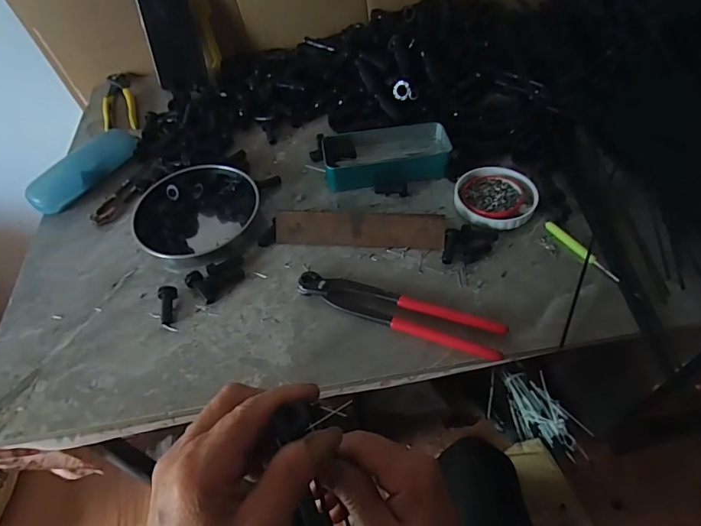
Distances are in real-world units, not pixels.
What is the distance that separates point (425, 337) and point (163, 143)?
1.510 feet

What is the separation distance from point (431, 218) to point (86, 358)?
1.212 feet

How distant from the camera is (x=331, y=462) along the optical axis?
0.277m

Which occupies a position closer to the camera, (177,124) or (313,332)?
(313,332)

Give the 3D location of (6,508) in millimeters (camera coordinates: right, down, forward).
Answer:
(-812, 580, 1052)

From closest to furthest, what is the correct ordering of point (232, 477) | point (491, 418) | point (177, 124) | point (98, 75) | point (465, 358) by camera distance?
point (232, 477) → point (465, 358) → point (177, 124) → point (98, 75) → point (491, 418)

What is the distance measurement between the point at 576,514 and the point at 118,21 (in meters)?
1.333

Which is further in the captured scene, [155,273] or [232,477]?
[155,273]

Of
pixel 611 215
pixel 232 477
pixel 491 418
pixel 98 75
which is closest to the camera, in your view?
pixel 232 477

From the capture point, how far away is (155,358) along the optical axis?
418 mm

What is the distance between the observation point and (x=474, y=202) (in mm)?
512

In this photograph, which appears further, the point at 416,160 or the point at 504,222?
the point at 416,160

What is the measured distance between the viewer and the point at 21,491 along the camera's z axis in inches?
42.34

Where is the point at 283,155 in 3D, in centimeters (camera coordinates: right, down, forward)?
(-9.1, -14.5, 60.7)

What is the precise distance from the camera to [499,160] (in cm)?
57.1

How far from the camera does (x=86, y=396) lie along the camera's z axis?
0.399 meters

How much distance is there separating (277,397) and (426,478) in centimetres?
10.1

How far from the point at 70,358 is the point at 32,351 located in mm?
42

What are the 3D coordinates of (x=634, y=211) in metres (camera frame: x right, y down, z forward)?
(0.277, -0.050, 0.440)

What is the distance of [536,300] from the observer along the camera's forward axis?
1.428ft

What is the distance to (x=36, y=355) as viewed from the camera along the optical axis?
1.400 feet

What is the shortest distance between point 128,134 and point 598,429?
1.172m

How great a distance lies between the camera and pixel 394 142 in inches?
23.11
